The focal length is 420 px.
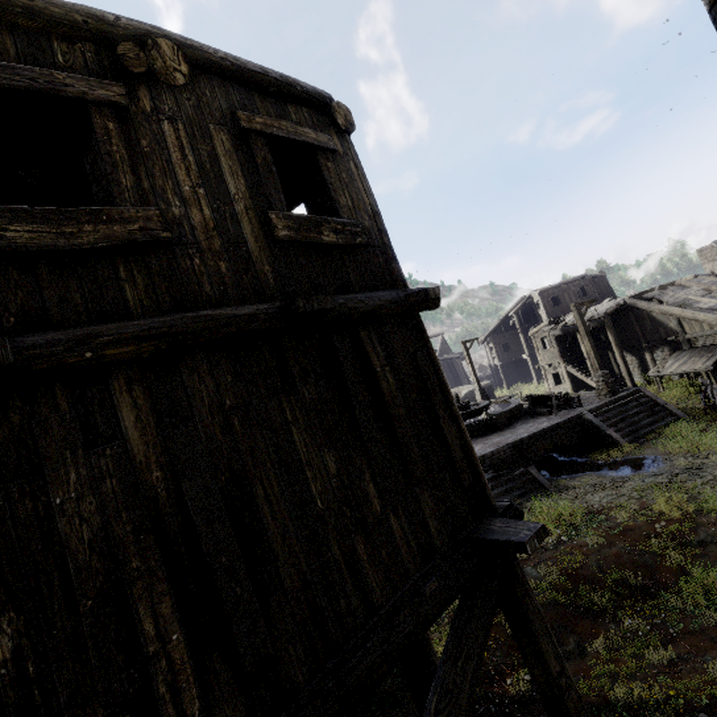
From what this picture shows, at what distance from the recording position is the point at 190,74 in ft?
12.7

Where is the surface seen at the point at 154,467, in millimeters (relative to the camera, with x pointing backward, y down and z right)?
(-2748, 699, -1335)

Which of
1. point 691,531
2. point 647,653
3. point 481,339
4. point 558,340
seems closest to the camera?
point 647,653

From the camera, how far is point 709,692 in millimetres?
7162

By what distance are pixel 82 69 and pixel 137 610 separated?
396 cm

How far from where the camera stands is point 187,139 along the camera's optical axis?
144 inches

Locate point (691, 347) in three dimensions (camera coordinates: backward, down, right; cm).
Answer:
(-2551, -79, 1936)

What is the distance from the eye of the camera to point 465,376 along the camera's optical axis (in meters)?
48.8

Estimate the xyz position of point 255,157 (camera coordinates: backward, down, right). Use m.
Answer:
(-4.07, -2.03, -1.04)

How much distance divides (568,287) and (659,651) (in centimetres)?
3697

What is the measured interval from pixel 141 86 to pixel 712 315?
29798 mm

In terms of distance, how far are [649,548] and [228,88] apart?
13518 millimetres

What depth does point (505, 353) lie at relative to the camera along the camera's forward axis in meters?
45.5

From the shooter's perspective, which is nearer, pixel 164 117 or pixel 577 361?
pixel 164 117

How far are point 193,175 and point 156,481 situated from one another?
2.57 meters

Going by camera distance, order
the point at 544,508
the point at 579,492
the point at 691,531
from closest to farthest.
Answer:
the point at 691,531
the point at 544,508
the point at 579,492

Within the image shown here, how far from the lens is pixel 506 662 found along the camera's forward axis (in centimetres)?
890

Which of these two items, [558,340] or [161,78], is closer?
[161,78]

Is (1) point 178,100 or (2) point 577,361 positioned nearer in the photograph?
(1) point 178,100

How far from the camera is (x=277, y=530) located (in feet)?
10.6

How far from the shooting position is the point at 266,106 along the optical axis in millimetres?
4487

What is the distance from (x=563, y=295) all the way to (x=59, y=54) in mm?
42989

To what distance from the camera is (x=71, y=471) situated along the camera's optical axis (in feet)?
7.91
